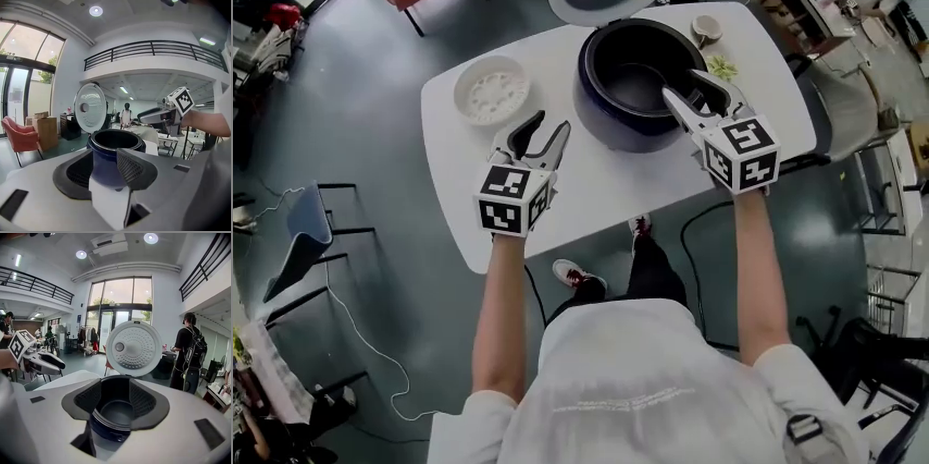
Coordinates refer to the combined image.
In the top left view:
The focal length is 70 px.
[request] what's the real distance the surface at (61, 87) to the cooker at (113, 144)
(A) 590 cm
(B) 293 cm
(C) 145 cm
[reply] B
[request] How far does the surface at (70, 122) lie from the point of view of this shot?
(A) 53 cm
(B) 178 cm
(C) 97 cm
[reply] B
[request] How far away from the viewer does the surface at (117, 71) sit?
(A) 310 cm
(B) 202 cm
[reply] B
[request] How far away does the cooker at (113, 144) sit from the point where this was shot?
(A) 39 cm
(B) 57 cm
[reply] A
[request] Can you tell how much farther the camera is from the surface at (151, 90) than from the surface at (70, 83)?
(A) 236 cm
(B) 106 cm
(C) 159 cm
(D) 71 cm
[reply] C
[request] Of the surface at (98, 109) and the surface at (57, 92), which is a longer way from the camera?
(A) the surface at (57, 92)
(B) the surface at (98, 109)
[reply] A
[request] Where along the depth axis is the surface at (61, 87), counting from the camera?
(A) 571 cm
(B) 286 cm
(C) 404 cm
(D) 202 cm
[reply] D
